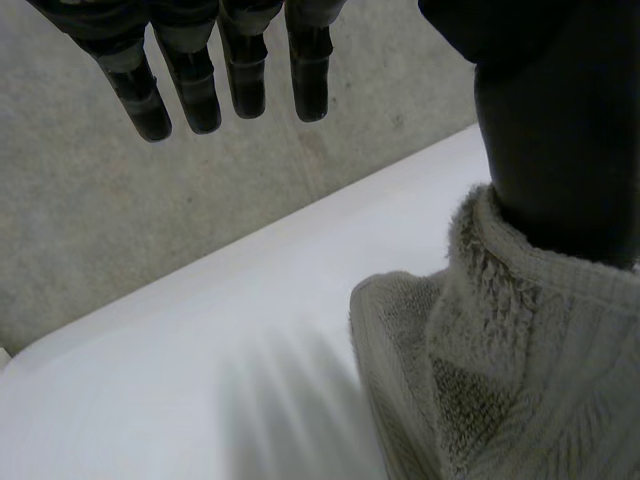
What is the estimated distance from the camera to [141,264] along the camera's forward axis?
0.664 m

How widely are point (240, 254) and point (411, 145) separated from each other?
411 mm

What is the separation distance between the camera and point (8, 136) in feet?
1.831

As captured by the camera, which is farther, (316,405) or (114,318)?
(114,318)

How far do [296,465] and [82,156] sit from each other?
1.856 ft

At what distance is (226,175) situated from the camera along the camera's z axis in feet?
2.228

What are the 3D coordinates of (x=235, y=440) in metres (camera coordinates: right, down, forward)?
(-0.062, 0.142, 0.281)

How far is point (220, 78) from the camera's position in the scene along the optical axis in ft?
2.088

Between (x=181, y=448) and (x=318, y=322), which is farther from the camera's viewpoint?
(x=318, y=322)

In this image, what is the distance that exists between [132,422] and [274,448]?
0.156 meters

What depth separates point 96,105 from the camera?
58.6 cm

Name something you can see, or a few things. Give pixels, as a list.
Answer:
- towel [500, 380]

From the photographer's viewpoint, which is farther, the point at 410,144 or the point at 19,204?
the point at 410,144

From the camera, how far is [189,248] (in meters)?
0.686

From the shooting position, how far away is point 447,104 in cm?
79.8

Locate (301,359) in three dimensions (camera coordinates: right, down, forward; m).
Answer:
(-0.017, 0.099, 0.335)

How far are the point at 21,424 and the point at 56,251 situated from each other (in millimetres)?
291

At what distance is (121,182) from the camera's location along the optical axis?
62.4 cm
